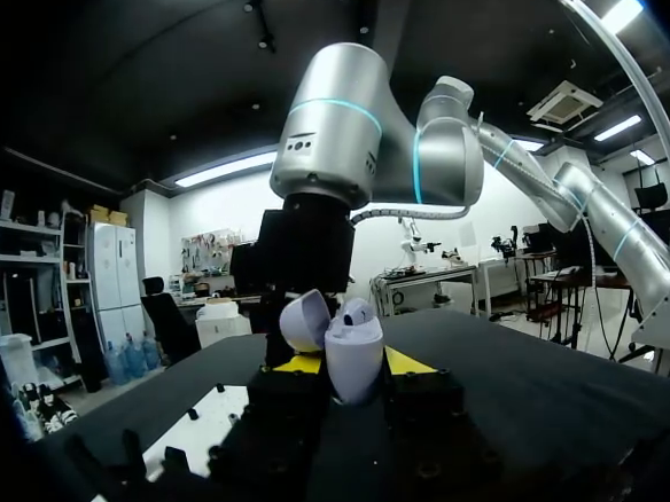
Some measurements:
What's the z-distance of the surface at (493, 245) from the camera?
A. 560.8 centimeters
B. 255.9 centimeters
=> B
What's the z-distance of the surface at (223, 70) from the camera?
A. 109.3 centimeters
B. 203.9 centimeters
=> B
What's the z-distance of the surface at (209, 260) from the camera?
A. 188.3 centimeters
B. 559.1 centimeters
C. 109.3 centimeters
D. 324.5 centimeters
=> D
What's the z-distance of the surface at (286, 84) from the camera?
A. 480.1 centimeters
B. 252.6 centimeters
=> B
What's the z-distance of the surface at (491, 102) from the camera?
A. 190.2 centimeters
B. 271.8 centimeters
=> B
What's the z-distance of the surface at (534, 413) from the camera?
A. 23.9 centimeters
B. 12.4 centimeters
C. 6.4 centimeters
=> B
